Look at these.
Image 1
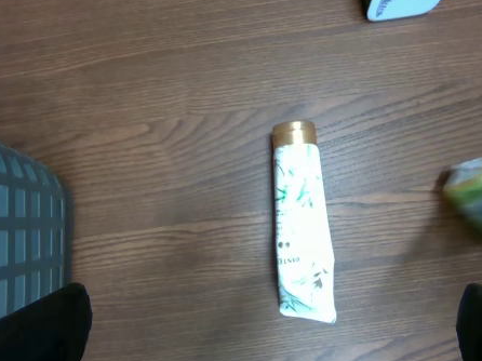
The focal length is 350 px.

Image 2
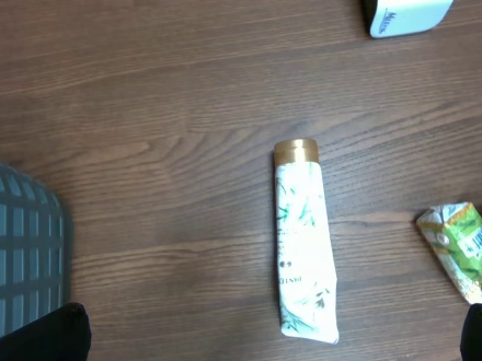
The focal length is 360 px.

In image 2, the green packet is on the right.
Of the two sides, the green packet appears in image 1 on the right.
